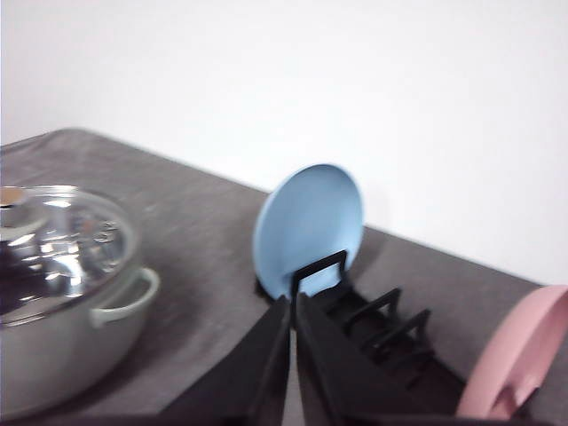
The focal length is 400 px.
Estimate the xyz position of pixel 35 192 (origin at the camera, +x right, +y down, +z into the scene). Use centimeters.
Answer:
(-30.8, -2.4, 48.4)

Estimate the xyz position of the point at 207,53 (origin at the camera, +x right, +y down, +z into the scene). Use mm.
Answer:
(-168, -317, 806)

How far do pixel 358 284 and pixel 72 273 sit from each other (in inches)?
16.15

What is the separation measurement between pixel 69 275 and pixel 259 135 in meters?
0.46

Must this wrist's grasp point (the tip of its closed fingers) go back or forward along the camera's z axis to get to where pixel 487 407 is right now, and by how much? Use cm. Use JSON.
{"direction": "forward", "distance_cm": 18.3}

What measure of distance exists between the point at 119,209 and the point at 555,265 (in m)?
0.69

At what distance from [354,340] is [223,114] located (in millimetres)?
549

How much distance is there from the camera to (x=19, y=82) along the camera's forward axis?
43.71 inches

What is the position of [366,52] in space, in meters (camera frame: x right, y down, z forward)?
(0.126, -0.265, 0.669)

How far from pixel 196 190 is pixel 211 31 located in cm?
31.5

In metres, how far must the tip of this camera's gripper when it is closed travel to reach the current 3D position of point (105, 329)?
0.33

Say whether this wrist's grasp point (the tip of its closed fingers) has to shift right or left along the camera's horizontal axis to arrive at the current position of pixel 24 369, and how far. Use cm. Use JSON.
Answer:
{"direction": "left", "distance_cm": 23.4}

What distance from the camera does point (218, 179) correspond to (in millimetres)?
906

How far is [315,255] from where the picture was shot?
0.59m

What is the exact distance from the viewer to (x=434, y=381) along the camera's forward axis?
1.617 ft

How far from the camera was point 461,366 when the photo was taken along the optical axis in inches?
20.62

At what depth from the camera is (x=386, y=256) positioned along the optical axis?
721 mm

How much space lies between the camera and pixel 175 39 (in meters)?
0.83

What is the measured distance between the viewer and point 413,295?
63.8cm

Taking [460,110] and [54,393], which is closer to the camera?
[54,393]

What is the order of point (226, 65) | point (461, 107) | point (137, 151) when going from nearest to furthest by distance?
point (461, 107) → point (226, 65) → point (137, 151)

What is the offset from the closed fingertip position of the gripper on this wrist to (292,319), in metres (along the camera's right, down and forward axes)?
(0.001, 0.115, 0.417)

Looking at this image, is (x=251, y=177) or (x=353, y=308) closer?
(x=353, y=308)

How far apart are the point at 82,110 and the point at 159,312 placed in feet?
2.41

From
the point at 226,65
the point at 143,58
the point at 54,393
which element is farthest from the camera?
the point at 143,58

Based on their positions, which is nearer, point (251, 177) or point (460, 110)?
point (460, 110)

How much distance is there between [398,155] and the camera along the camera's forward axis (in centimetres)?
71.9
